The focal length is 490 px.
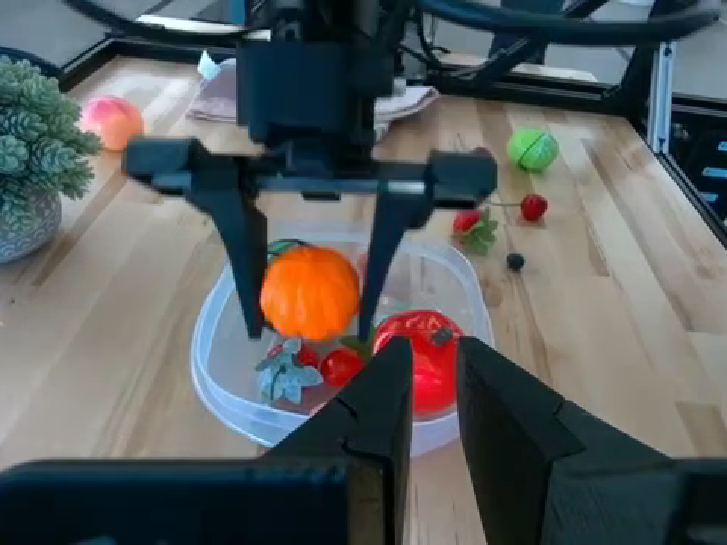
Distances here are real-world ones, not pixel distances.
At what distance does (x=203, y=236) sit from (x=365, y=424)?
38.9cm

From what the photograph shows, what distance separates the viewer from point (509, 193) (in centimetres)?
51.3

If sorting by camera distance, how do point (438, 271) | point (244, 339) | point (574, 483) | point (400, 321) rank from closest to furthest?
point (574, 483) < point (400, 321) < point (244, 339) < point (438, 271)

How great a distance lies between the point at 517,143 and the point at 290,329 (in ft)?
1.359

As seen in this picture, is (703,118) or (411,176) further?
(703,118)

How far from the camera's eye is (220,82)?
23.63 inches

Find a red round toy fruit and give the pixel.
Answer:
(421,361)

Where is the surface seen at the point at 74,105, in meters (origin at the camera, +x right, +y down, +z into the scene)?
(-0.206, -0.120, 0.364)

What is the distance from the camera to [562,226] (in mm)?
476

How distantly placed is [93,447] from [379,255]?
19.3 centimetres

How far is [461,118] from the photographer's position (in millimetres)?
653

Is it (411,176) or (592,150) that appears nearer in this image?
(411,176)

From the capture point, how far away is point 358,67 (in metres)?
0.218

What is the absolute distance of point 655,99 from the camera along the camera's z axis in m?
0.641

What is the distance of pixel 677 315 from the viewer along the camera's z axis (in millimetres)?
386

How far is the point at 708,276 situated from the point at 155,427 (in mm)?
467

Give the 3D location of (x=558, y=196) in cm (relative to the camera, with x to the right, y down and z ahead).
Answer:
(21.1, -8.3, 51.8)

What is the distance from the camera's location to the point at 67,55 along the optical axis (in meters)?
0.660
